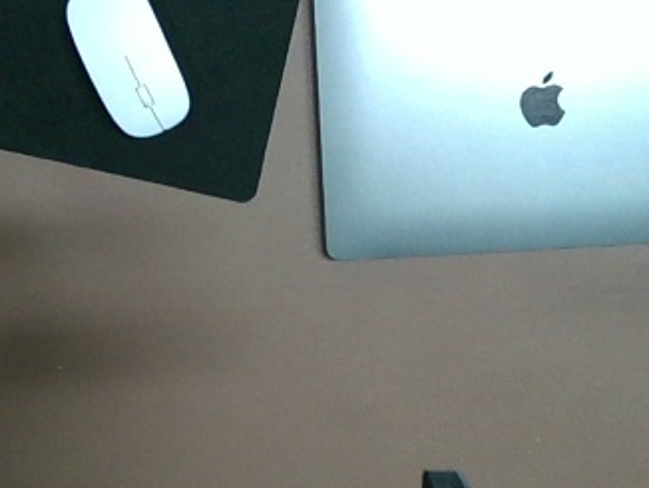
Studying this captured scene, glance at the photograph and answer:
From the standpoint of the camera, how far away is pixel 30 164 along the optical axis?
1.742 feet

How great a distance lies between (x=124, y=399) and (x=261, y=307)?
126mm

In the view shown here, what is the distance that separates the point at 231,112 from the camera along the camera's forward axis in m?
0.53

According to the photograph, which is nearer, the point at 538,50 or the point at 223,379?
the point at 538,50

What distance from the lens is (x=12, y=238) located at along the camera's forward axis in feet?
1.78

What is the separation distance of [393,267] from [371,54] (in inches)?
5.98

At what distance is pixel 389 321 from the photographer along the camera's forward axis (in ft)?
1.88

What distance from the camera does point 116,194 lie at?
54.0 centimetres

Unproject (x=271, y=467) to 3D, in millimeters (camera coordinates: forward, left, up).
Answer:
(592, 41, -168)

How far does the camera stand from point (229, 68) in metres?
0.53

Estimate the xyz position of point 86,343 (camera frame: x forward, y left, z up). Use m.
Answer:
(0.563, 0.177, -0.074)

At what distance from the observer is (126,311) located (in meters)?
0.56

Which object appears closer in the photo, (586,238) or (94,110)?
(94,110)

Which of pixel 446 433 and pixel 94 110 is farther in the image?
pixel 446 433

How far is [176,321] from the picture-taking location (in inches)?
22.17

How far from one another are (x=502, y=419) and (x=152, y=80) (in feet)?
1.16

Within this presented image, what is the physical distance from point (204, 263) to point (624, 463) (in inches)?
13.68

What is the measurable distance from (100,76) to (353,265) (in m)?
0.22

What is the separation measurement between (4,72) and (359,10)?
25.0 centimetres

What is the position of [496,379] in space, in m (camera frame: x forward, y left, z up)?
(0.588, -0.125, -0.099)

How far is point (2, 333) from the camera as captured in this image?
55.7cm
